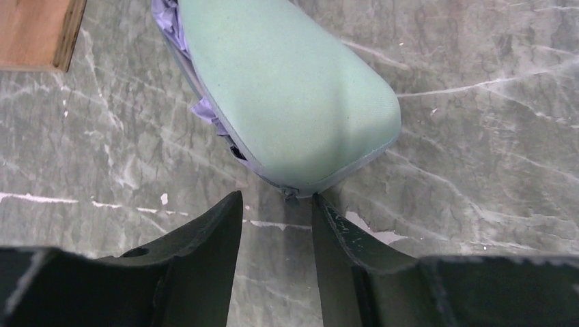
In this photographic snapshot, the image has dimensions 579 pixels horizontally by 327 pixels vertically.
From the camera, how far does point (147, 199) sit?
202mm

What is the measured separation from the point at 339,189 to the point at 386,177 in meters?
0.027

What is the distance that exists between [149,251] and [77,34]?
25.8 cm

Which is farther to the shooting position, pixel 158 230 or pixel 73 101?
pixel 73 101

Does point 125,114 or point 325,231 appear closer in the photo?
point 325,231

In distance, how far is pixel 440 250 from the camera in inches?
5.94

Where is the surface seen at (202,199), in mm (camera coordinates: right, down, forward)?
(-56, 23, 191)

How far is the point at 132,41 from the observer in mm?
230

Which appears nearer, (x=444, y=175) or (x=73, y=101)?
(x=444, y=175)

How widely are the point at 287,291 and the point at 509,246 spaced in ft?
0.384

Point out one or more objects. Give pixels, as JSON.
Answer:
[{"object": "umbrella", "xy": [205, 109]}]

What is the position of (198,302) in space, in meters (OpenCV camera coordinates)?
(-0.024, 0.036, 0.077)

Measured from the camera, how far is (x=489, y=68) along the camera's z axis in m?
0.159

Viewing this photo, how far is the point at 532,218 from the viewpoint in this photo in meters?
0.143

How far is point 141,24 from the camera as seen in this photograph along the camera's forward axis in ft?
0.755

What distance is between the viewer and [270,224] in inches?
6.96

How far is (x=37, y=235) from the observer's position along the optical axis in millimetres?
223

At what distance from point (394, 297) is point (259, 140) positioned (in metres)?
0.090
